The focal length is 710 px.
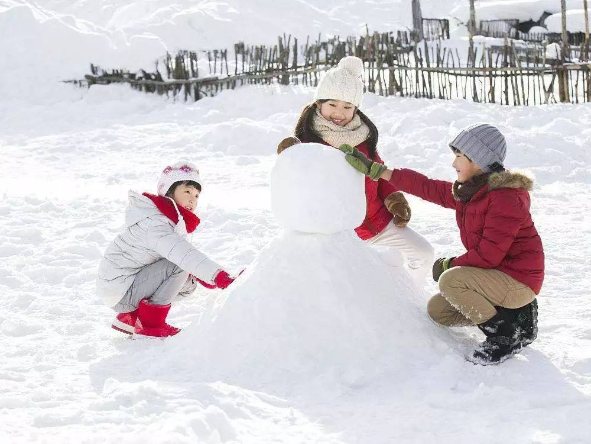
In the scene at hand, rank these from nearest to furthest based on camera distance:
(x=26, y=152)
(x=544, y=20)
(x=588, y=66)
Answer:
(x=26, y=152) → (x=588, y=66) → (x=544, y=20)

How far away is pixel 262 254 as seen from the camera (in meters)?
3.08

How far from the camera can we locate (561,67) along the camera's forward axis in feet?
34.8

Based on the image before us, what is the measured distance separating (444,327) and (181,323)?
1383 millimetres

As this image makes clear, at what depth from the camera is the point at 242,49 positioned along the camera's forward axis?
13341 mm

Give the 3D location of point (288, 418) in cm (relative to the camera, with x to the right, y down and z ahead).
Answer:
(-3, 69, 248)

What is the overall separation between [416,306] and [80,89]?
10.4 m

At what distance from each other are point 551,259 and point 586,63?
7.40 m

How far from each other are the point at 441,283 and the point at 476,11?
886 inches

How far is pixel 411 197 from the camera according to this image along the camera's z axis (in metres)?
6.55

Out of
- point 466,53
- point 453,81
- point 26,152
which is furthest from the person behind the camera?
point 466,53

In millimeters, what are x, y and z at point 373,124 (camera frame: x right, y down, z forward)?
(394, -493, 3572)

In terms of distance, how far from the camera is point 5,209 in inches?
231

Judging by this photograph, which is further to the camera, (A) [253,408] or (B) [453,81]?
(B) [453,81]

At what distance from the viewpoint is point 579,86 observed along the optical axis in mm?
14788

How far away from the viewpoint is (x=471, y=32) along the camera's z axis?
72.4 feet

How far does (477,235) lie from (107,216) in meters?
3.63

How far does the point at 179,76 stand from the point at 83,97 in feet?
5.49

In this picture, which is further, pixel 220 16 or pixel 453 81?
pixel 220 16

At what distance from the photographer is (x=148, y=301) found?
349 centimetres

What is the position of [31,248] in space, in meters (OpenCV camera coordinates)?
(-1.85, 0.18, 4.99)

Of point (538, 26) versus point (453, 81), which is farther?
point (538, 26)

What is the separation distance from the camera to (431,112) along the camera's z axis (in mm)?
9217
